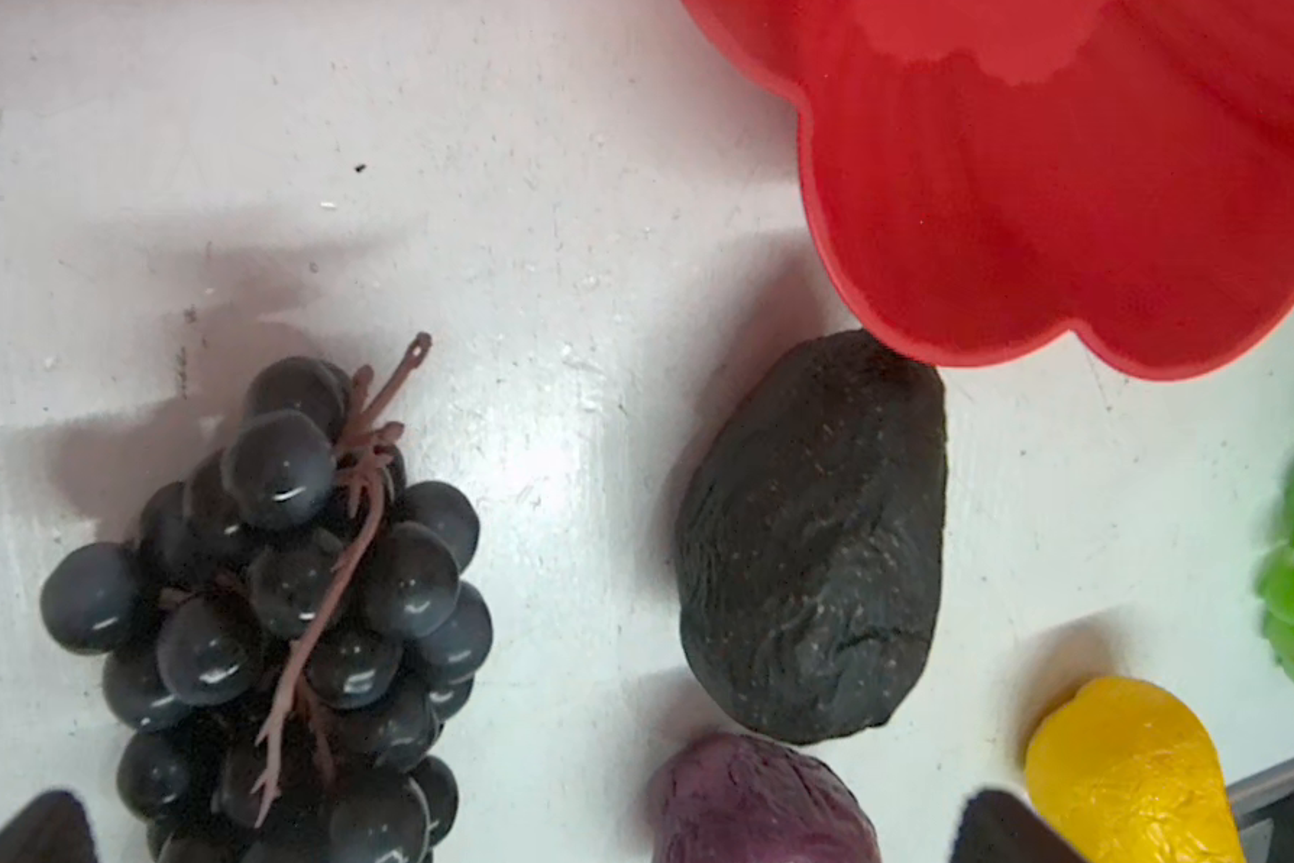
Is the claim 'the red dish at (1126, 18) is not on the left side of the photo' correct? yes
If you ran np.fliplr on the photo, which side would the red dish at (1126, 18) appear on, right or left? left
